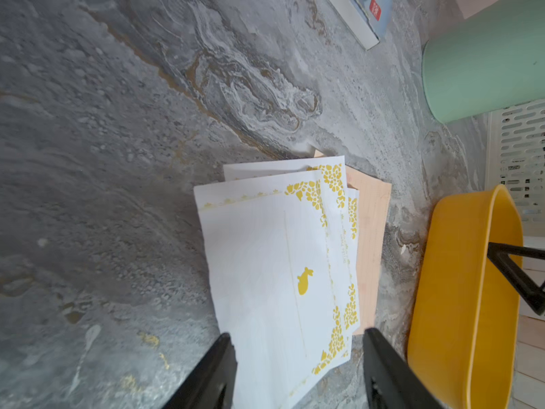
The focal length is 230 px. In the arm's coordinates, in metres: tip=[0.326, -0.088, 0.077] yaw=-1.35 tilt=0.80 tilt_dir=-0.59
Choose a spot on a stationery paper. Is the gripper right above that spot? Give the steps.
Stationery paper: at (272, 260)
Where the gripper would land: (245, 301)
Error right in the picture ≈ 0.017 m
Error up in the picture ≈ 0.021 m
Picture right, in the arm's axes = (cos(yaw), sin(yaw)) = (cos(-1.35), sin(-1.35)) = (0.219, -0.976)
Picture up, in the arm's axes = (-sin(yaw), cos(yaw)) = (0.976, 0.219)
Move = error right × picture right + error up × picture up = 0.017 × (0.219, -0.976) + 0.021 × (0.976, 0.219) = (0.024, -0.012) m
Goal = tip + move = (0.326, -0.088) + (0.024, -0.012) = (0.350, -0.100) m
Distance to move = √(0.024² + (-0.012)²) = 0.027 m
Lined up (within 0.02 m)? 0.027 ≥ 0.02, so no
